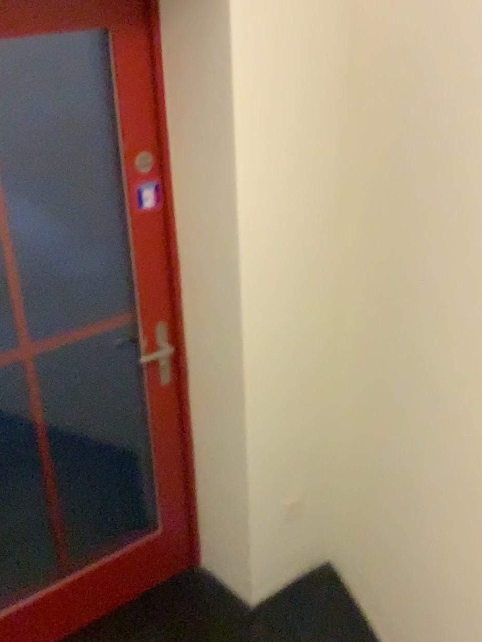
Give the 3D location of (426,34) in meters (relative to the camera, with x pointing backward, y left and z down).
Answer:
(-1.93, -0.43, -0.65)

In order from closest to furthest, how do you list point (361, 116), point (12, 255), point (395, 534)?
point (361, 116) < point (395, 534) < point (12, 255)

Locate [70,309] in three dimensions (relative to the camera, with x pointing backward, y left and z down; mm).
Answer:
(-3733, 748, -47)

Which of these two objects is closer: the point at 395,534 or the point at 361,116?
the point at 361,116

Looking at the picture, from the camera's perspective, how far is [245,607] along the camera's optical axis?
301cm

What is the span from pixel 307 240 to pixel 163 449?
37.6 inches

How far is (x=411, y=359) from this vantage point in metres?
2.25

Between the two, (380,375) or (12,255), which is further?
(12,255)

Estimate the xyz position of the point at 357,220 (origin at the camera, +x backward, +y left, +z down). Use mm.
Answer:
(-2515, -351, -301)

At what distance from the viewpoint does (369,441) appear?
271cm

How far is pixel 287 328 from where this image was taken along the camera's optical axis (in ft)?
8.81

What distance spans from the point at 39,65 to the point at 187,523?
1.83 m

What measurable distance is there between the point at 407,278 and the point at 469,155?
1.53 ft

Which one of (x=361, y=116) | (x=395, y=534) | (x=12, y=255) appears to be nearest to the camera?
(x=361, y=116)

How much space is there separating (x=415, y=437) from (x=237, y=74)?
109 cm

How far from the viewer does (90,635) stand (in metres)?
2.93

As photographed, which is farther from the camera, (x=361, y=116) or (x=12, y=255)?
(x=12, y=255)

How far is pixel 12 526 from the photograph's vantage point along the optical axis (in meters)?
3.51

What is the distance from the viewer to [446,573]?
7.32 ft

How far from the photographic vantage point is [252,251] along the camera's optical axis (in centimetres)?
245

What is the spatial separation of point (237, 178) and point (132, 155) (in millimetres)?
354

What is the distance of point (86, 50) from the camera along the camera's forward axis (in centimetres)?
317

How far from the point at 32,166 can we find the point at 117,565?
64.1 inches
